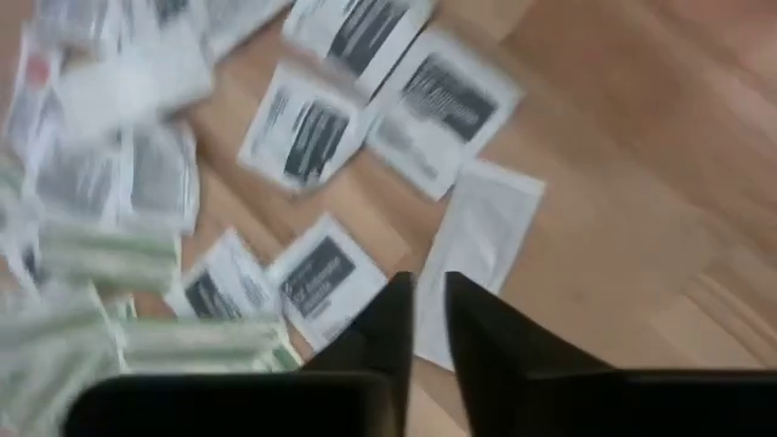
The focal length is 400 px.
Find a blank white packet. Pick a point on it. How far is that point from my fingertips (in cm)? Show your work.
Where the fingertips would meet: at (433, 287), depth ≈ 10.9 cm
Blank white packet: at (478, 248), depth ≈ 16.7 cm
Forward = object depth - fingertip depth = 16.7 - 10.9 = 5.8 cm
Right of the fingertips ≈ 2.5 cm
Down from the fingertips ≈ -0.7 cm
Total distance = sqrt(forward^2 + right^2 + down^2) = sqrt(5.8^2 + 2.5^2 + (-0.7)^2) = 6.4 cm
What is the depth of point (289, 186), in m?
0.18
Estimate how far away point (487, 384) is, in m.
0.08
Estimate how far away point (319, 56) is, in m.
0.18
